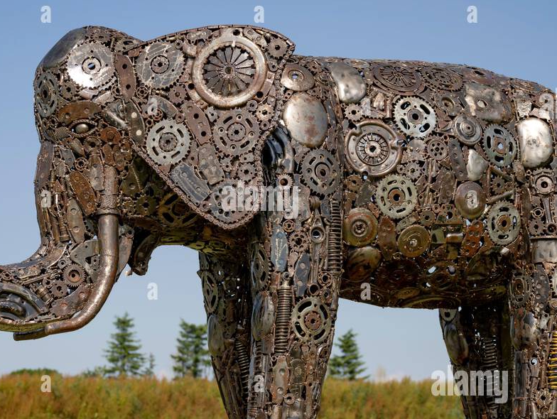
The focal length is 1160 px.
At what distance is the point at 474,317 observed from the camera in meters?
8.65

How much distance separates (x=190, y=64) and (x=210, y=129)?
44cm

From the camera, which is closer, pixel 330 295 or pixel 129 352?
pixel 330 295

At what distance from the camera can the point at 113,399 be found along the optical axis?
65.4 feet

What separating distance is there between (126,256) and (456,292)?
237 cm

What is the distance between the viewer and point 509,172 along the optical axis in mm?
7896

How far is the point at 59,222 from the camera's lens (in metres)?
7.13

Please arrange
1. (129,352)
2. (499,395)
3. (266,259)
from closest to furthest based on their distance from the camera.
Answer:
(266,259) < (499,395) < (129,352)

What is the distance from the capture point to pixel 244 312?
795 centimetres

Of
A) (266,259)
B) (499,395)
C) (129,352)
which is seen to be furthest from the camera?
(129,352)

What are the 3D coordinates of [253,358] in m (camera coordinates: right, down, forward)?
(-0.15, 0.91, 7.04)

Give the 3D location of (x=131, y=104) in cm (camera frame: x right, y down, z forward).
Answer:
(-91, -66, 720)

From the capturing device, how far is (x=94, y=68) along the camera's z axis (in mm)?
7181

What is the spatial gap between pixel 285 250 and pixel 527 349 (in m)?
1.97

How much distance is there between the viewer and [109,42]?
288 inches

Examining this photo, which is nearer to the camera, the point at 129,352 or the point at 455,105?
the point at 455,105

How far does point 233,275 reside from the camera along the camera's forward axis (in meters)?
7.98

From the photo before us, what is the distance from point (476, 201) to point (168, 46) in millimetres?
2268

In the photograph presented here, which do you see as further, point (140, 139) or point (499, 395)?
point (499, 395)

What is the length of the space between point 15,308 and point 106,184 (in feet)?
3.31

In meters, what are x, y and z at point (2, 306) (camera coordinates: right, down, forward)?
(-1.57, 0.55, 6.56)

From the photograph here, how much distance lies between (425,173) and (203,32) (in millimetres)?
1705

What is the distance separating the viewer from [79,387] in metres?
20.3
